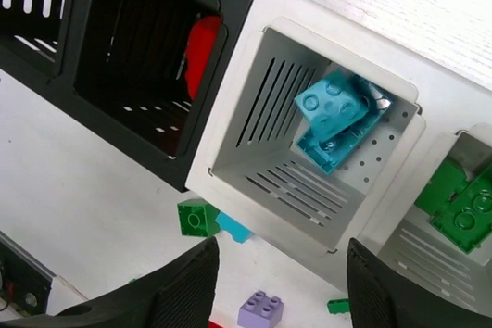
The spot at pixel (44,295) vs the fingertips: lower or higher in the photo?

The spot at pixel (44,295) is lower in the photo.

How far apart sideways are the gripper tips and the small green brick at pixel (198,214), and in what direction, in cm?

Estimate: 8.6 cm to the left.

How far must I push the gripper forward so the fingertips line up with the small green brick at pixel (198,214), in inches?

Approx. 4.9 in.

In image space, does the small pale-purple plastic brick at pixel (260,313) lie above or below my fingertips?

In the camera image, the small pale-purple plastic brick at pixel (260,313) is below the fingertips.

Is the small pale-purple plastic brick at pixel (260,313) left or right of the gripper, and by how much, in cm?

Just about 2.7 cm to the left.

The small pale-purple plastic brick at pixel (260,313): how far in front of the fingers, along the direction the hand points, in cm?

Roughly 5.1 cm ahead of the tips.

